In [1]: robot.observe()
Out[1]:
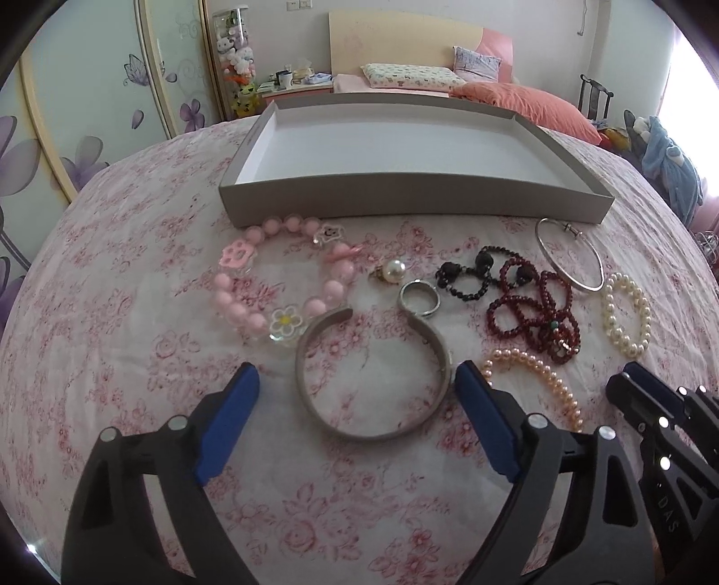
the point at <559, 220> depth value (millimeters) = 185
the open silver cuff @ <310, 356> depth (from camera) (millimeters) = 123
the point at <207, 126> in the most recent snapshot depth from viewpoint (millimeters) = 1421
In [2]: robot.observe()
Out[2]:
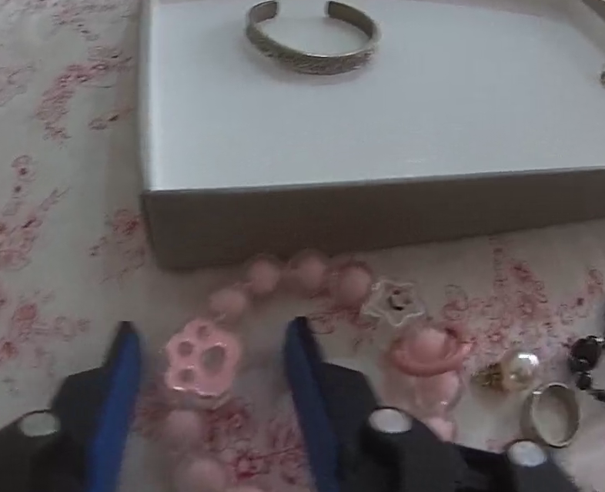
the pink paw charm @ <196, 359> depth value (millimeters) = 116
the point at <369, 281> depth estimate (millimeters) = 138
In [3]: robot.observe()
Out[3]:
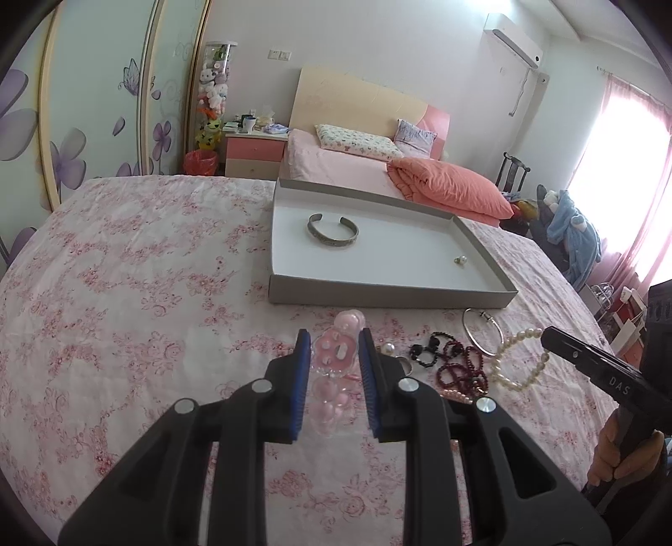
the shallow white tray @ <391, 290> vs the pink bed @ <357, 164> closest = shallow white tray
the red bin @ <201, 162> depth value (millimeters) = 1538
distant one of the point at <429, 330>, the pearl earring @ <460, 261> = pearl earring @ <460, 261>
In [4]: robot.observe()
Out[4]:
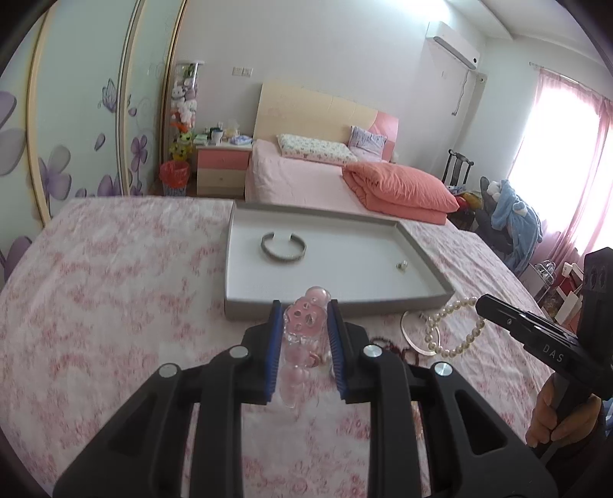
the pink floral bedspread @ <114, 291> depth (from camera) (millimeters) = 209
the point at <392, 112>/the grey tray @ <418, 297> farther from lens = point at <392, 112>
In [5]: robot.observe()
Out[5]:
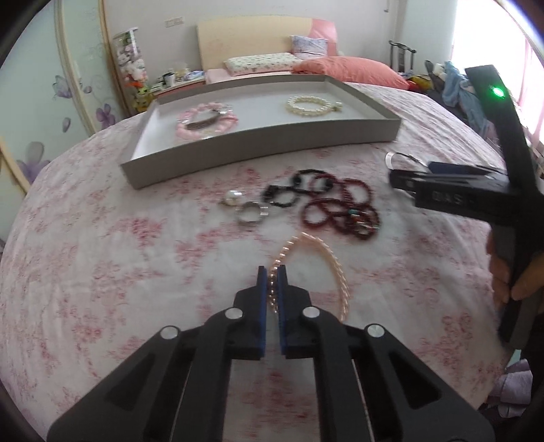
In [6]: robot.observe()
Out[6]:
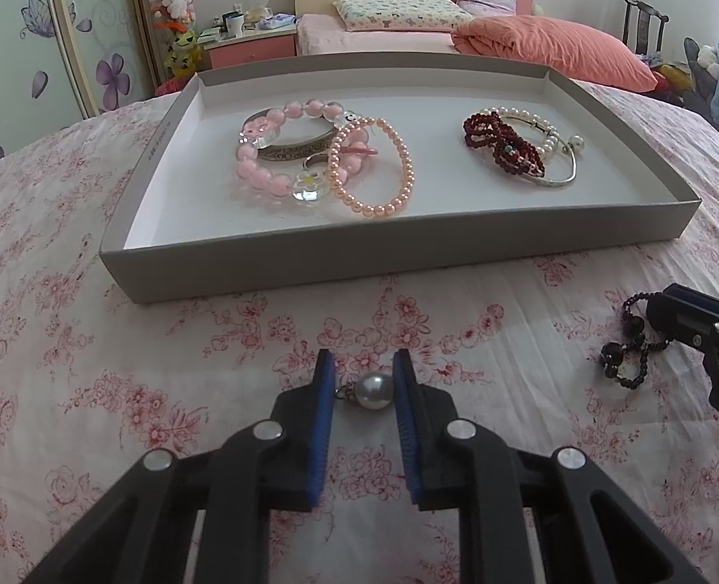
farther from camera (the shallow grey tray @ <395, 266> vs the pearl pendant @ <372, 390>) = shallow grey tray
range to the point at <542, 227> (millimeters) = 141
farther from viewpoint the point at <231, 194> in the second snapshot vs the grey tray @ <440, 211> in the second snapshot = grey tray @ <440, 211> in the second snapshot
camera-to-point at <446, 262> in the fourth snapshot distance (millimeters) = 444
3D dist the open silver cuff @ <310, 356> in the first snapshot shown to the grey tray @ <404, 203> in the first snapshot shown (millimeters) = 110
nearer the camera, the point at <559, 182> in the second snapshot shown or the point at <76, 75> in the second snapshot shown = point at <559, 182> in the second snapshot shown
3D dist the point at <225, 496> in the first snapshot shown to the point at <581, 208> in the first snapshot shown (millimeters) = 306
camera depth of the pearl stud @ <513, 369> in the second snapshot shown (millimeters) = 126
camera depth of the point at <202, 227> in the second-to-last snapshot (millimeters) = 153
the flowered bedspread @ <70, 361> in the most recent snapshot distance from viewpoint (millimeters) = 126
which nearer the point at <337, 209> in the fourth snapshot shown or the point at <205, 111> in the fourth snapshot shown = point at <337, 209> in the fourth snapshot shown
